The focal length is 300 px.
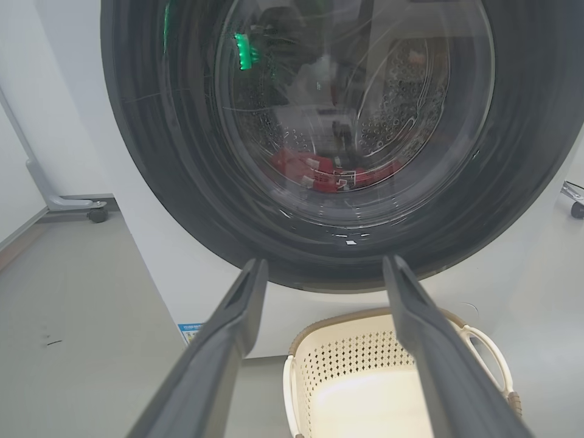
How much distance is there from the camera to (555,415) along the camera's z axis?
40.9 centimetres

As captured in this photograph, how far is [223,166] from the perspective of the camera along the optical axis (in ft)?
1.099

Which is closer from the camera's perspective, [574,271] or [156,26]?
[156,26]

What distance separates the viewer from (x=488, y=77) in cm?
28.7

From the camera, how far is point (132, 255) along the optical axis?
80.4 cm

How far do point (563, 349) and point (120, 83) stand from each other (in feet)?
2.490

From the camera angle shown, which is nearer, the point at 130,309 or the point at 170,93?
the point at 170,93

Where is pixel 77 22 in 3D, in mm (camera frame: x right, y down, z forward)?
(-185, -170, 262)

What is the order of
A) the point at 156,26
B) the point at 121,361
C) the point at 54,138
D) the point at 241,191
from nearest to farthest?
the point at 156,26
the point at 241,191
the point at 121,361
the point at 54,138

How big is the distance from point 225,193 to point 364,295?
25.1 cm

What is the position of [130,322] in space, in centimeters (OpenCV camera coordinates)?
(-32.1, 20.5, 62.8)

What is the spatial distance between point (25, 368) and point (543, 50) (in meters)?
0.871

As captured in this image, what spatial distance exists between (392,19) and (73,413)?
69.3cm

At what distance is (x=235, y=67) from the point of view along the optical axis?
0.989 feet

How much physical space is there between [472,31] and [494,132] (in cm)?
10.1

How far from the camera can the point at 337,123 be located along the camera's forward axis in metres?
0.372

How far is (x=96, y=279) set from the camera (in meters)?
0.740

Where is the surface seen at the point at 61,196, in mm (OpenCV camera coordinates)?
(-705, -71, 966)

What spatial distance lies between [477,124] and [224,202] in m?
0.290

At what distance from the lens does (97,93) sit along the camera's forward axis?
293mm

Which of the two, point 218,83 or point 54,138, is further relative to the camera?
point 54,138

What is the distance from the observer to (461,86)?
305mm

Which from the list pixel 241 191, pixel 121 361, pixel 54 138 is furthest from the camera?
pixel 54 138
